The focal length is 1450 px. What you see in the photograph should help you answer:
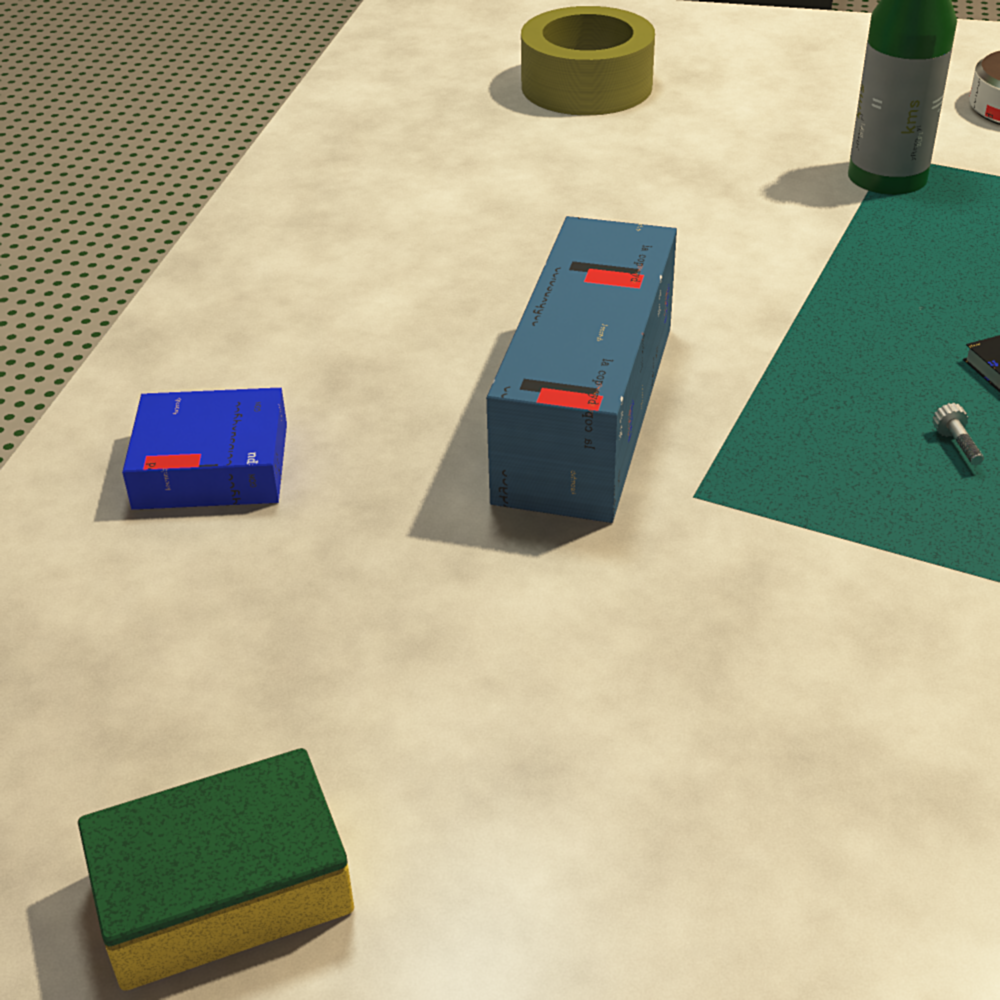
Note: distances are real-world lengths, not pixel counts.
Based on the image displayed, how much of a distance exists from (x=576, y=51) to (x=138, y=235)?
1.58 metres

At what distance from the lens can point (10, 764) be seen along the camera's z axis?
26.97 inches

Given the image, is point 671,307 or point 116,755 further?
point 671,307

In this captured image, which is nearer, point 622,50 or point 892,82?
point 892,82

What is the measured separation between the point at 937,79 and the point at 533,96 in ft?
1.11

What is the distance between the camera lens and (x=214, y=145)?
9.355 feet

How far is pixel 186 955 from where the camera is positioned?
1.941 feet

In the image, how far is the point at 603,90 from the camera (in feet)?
3.88

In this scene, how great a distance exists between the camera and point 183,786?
0.62 meters

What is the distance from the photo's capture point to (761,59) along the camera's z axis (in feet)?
4.17

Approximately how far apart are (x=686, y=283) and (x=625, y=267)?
0.14 metres

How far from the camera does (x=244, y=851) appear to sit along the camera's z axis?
1.960 feet

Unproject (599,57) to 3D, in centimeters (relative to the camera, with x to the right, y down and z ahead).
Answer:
(8.0, -35.6, 116.7)

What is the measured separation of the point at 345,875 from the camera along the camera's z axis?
599mm

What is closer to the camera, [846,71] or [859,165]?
[859,165]

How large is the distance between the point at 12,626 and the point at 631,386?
35.3 centimetres

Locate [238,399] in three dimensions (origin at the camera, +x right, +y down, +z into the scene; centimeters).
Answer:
(-15.4, -5.9, 85.4)
